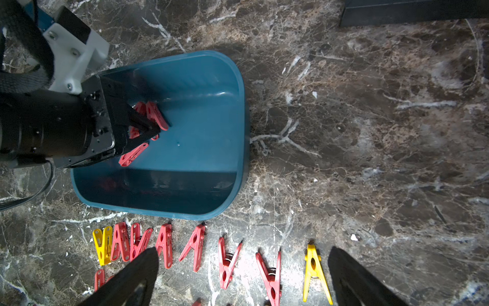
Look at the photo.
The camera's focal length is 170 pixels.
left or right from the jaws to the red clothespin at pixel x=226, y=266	left
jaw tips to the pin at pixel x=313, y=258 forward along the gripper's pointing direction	6 centimeters
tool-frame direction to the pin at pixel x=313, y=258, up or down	down
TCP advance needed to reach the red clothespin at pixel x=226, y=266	7 centimeters
